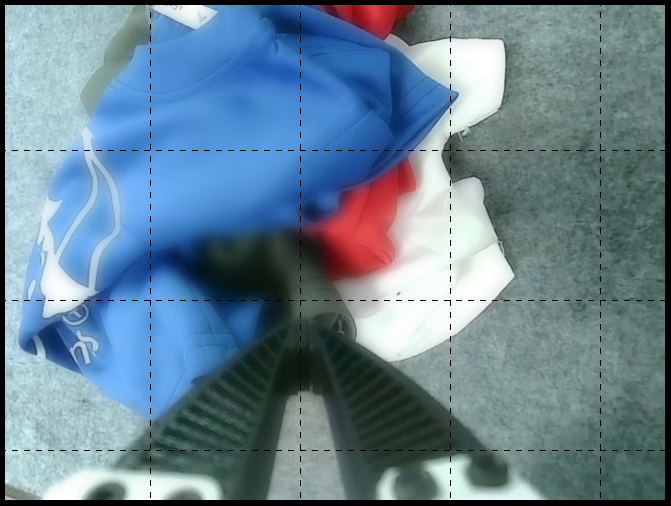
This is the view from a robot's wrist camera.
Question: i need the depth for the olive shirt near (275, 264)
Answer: Around 22.8 cm

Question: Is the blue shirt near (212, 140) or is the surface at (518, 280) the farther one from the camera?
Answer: The surface at (518, 280)

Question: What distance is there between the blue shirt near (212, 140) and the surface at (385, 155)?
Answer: Around 7.3 cm

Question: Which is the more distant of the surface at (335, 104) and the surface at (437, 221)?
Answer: The surface at (437, 221)

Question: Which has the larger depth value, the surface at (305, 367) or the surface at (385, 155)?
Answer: The surface at (385, 155)

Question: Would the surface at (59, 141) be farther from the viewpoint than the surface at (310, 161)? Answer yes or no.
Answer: Yes

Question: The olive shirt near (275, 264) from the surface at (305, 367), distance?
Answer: Around 11.1 cm

